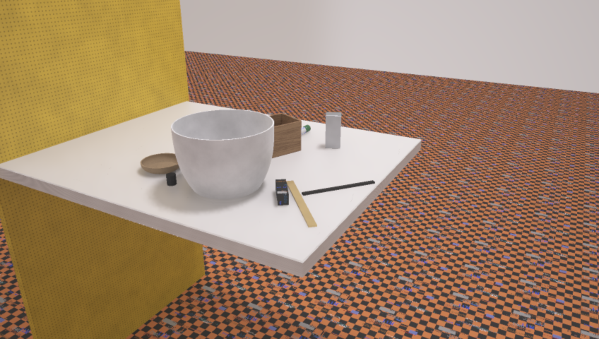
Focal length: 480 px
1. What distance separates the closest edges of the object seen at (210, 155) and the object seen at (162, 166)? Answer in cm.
About 4 centimetres.
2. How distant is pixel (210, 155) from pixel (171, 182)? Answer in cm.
About 16 centimetres.
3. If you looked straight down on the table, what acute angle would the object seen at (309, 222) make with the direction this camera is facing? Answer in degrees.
About 13°.
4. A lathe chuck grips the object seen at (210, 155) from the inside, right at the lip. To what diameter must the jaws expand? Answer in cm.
About 19 centimetres.
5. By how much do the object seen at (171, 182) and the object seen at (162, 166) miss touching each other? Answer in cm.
About 3 centimetres.
